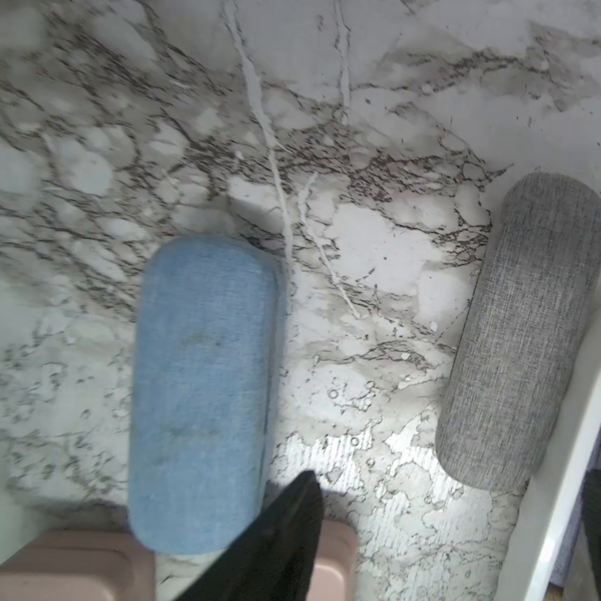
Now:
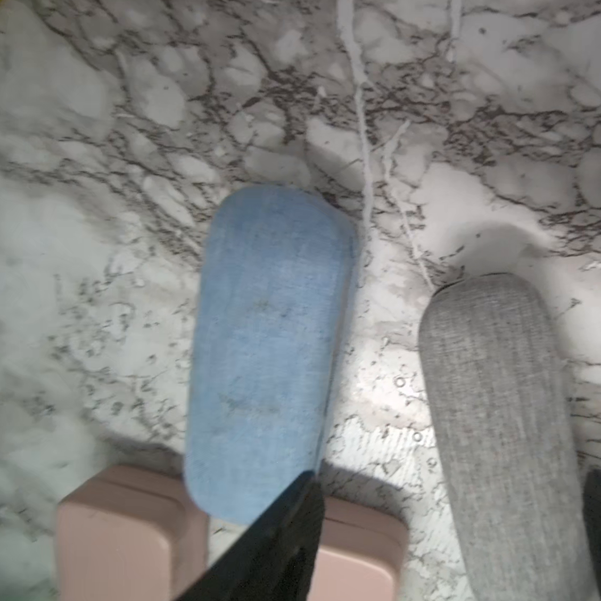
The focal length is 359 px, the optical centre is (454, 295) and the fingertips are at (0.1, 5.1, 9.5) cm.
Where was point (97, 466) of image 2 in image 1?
[25, 538]
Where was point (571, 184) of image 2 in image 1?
[453, 210]
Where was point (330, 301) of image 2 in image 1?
[259, 326]
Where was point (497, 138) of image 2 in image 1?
[390, 180]
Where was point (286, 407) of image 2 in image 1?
[227, 427]
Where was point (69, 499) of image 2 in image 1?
out of view
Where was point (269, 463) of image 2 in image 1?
[213, 485]
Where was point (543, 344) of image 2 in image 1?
[450, 340]
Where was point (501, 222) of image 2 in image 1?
[402, 245]
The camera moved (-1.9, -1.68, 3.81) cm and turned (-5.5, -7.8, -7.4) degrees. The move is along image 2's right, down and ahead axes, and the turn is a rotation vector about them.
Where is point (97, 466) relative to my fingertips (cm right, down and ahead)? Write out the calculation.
Match in image 1: (25, 538)
Lens distortion: small, but non-square pixels can throw off triangulation
Depth by eye ≈ 21.1 cm
Right of the camera ≈ -21.1 cm
Down from the camera ≈ 9.4 cm
From the fingertips = (right, down, depth) - fingertips = (-21.1, 9.4, 21.1) - (0.1, 5.1, 9.5) = (-21.2, 4.3, 11.6) cm
Is that point where the fingertips would close? no
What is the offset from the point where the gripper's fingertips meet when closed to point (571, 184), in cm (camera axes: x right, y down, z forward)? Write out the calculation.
Match in image 1: (453, 210)
Lens distortion: small
With the camera's turn undone = (453, 210) rotated by (5.5, 7.8, 7.4) degrees = (516, 175)
Parallax in x = 516 - 571 = -55 px
Pixels from centre = 516 - 454 = 62 px
Depth = (focal length * move right - pixels from centre * move ahead) / parallax = (359 * (-1.9) - 62 * 3.81) / (-55) = (-682.1 - 236.22) / (-55) = -918.32 / (-55) = 16.7 cm
Right of the camera ≈ 5.5 cm
Down from the camera ≈ -4.8 cm
From the fingertips = (right, down, depth) - fingertips = (5.5, -4.8, 16.7) - (0.1, 5.1, 9.5) = (5.4, -9.9, 7.2) cm
Is that point where the fingertips would close? no
